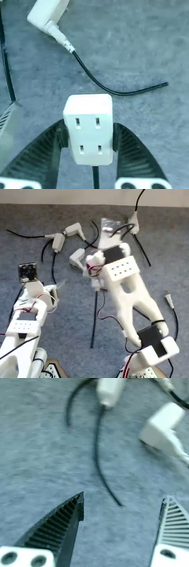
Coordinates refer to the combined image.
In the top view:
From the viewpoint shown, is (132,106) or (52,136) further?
(132,106)

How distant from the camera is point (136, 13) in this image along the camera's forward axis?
0.198 metres

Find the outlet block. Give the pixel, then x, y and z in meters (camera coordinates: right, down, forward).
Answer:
(87, 136), at (-0.005, 0.028, 0.120)

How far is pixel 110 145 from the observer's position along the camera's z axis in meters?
0.123

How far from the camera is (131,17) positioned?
0.653 ft

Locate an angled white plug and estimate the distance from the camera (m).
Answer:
(47, 13), 0.193 m

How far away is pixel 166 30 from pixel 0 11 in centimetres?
20.6

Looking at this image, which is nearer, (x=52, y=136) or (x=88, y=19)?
(x=52, y=136)

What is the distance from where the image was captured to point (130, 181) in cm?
7.9

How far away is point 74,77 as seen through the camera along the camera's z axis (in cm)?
21.5

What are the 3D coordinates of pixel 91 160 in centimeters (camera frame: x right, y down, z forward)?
(-0.3, 4.8, 13.1)

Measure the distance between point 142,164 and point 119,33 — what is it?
15.2 cm

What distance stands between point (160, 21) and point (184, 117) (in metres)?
0.111

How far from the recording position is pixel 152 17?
197 millimetres

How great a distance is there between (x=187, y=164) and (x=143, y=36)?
0.158 metres

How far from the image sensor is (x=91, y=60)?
21.0cm

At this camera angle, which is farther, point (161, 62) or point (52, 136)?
point (161, 62)

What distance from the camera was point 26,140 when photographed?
0.770ft

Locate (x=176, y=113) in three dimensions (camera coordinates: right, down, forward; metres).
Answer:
(0.094, 0.021, 0.208)
